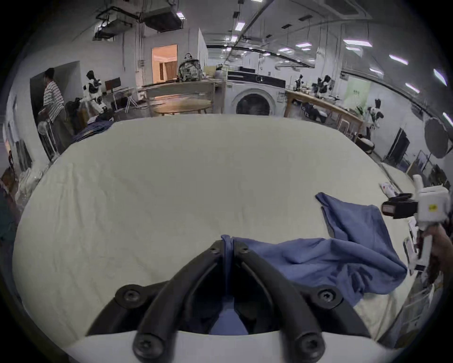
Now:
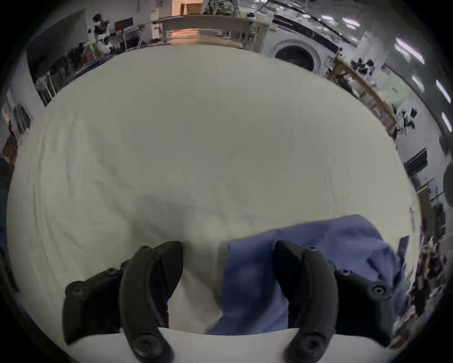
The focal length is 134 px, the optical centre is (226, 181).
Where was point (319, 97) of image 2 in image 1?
[253, 139]
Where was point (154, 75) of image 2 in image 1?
[150, 147]
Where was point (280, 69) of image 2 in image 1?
[227, 127]
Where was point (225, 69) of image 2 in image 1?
[189, 138]
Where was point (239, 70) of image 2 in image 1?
[198, 138]
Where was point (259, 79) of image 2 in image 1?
[209, 141]
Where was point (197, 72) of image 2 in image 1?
[173, 143]
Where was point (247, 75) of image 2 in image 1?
[202, 141]
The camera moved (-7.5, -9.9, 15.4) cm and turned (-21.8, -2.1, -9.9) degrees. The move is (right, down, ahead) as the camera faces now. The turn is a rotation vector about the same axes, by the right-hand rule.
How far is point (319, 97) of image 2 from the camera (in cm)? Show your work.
In image 1: (253, 139)
Lens distortion: too large to triangulate
Depth ≈ 24.9 cm
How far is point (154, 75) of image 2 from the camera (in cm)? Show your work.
In image 1: (150, 147)
Lens distortion: too large to triangulate
Depth ≈ 18.8 cm
